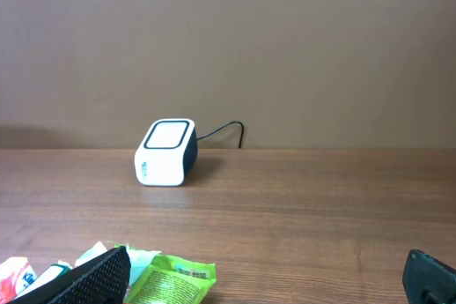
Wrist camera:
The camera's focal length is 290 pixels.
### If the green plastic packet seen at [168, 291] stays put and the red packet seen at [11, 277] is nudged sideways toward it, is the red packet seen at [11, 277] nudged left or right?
right

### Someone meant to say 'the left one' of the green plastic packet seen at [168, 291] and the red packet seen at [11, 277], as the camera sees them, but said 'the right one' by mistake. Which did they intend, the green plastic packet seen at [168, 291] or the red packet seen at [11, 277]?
the red packet

